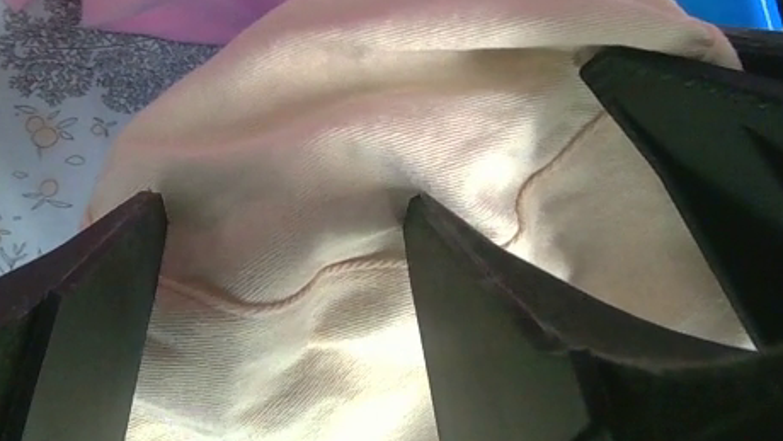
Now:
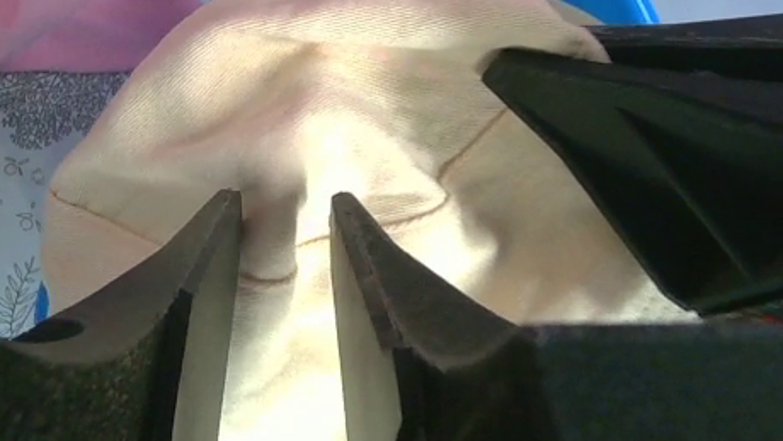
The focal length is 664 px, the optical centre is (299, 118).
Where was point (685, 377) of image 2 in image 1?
on the gripper
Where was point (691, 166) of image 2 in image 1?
moved
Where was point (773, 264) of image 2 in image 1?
moved
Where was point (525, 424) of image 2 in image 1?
on the gripper
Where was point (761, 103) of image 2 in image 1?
out of view
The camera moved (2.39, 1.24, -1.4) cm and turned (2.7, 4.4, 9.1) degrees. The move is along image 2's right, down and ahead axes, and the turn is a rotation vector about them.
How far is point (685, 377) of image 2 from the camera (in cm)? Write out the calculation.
Match in image 1: it moves with the camera, so can't triangulate
Depth by eye ≈ 3.2 cm
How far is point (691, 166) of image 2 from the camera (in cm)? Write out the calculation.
Match in image 1: it moved, so can't triangulate
Depth by eye ≈ 15.4 cm
